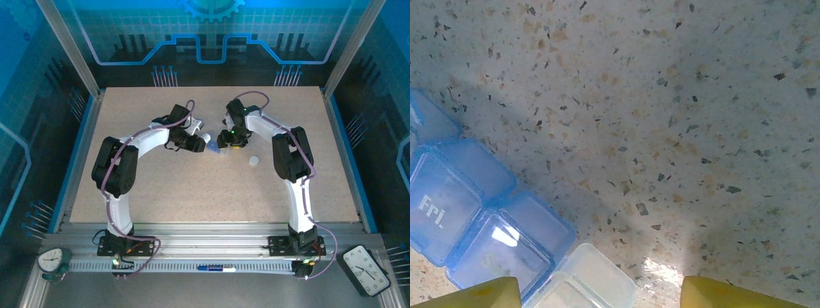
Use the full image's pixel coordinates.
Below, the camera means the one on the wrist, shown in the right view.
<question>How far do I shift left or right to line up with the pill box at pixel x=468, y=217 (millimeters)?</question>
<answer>Left 41 millimeters</answer>
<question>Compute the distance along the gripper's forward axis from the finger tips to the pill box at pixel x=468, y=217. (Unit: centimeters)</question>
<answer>0.9 centimeters</answer>
